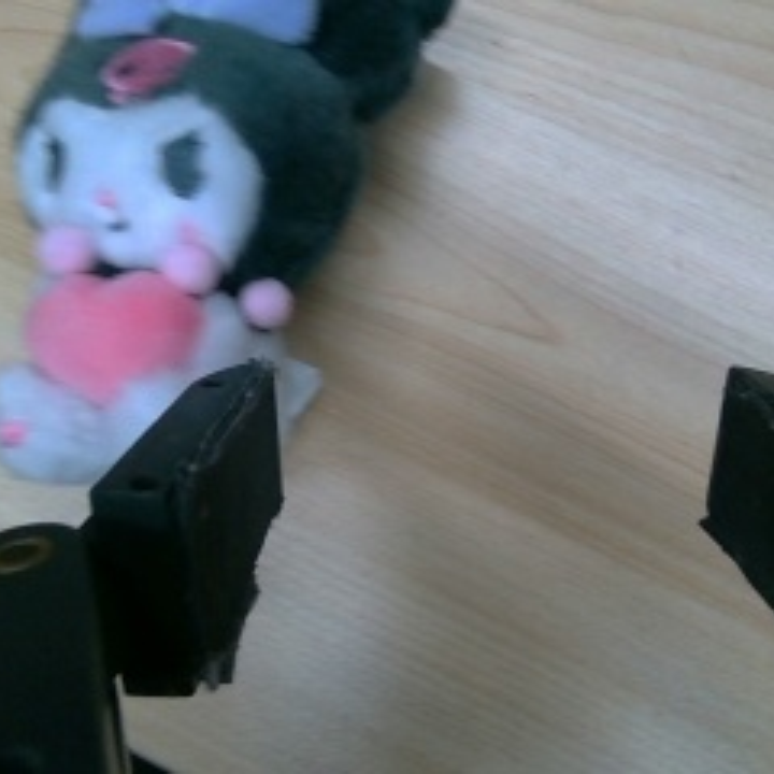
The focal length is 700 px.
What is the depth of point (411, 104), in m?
0.177
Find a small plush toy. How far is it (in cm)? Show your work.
Pixel: (204, 104)
Edges: (17, 162), (313, 265)
Span in pixels = √((313 − 17)² + (265 − 162)²) = 313 px
Actual span ≈ 6.1 cm
Depth = focal length × actual span ÷ span in pixels = 700 × 6.1 ÷ 313 = 13.6 cm
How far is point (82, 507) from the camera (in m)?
0.172
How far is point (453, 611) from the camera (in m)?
0.166
